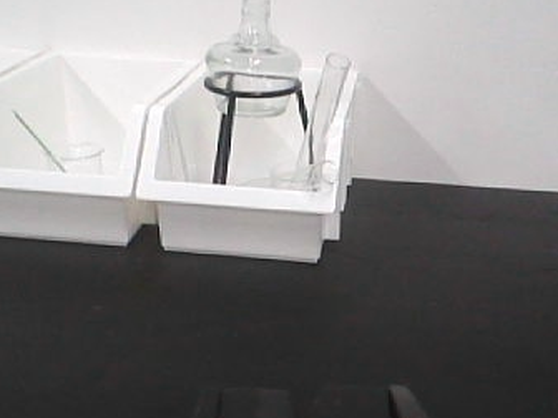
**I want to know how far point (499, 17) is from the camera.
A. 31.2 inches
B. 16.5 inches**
A. 31.2 inches

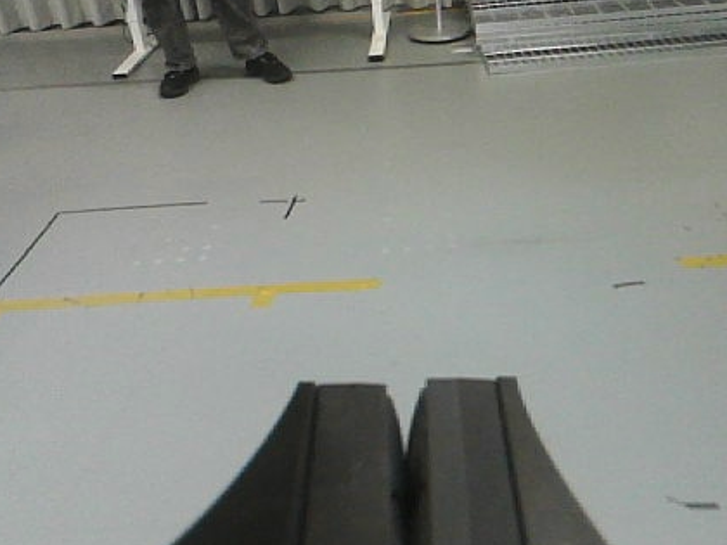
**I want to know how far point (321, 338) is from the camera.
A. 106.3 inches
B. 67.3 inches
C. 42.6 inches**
B. 67.3 inches

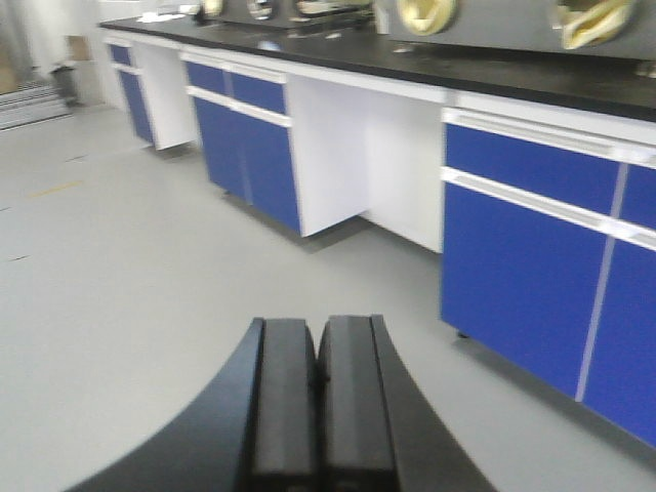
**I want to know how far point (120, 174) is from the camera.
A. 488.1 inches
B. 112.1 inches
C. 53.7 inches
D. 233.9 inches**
B. 112.1 inches

